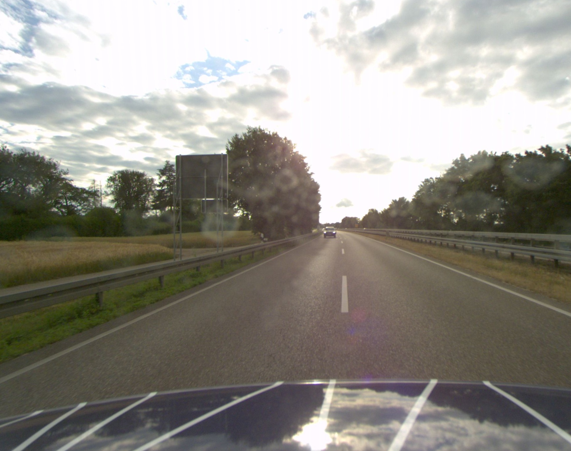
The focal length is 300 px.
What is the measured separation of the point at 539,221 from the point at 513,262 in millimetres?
20887

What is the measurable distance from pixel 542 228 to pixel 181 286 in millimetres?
32203

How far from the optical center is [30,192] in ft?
131

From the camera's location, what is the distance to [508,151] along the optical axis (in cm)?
3259

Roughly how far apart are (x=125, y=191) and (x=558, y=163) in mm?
77429

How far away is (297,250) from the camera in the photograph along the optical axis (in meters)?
21.7

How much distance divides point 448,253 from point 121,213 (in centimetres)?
5030

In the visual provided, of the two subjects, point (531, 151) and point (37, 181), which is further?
point (37, 181)

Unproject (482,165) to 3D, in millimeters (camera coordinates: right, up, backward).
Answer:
(25889, 7850, -35590)

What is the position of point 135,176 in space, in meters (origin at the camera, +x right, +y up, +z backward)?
(-34.14, 11.49, -77.49)

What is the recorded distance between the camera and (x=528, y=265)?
405 inches

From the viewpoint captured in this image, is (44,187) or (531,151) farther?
(44,187)

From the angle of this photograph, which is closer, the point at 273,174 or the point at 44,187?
the point at 273,174

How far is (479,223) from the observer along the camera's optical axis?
42.4m

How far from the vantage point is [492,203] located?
101 ft

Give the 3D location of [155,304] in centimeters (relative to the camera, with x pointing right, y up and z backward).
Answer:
(-283, -179, -730)

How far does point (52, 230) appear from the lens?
38937 mm

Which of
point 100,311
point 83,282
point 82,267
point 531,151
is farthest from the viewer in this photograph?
point 531,151

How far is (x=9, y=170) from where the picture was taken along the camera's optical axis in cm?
3721

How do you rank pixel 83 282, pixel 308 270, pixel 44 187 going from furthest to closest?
1. pixel 44 187
2. pixel 83 282
3. pixel 308 270

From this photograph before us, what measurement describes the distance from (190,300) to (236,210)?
24903 mm

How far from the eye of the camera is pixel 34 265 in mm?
16917

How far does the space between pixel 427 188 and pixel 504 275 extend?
50944 mm
